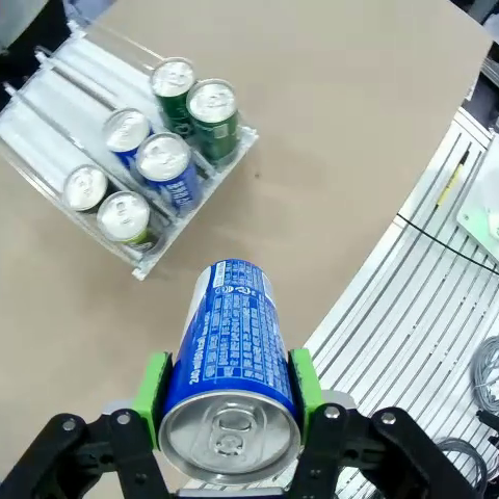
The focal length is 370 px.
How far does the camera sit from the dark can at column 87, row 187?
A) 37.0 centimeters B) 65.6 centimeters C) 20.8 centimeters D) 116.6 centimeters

A

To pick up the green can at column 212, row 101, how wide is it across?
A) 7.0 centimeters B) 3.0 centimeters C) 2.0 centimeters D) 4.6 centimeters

D

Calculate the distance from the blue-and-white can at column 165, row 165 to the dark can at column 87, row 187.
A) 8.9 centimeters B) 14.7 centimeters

A

